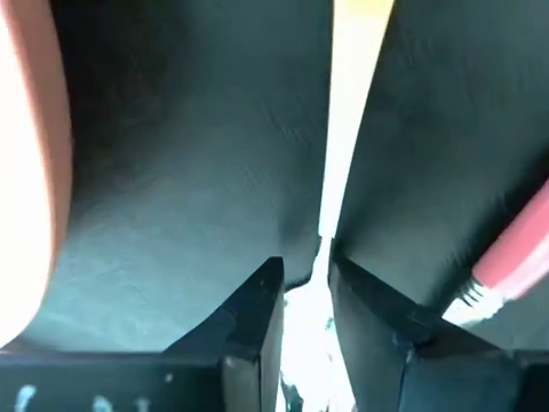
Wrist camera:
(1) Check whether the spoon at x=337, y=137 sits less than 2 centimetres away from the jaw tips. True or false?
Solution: false
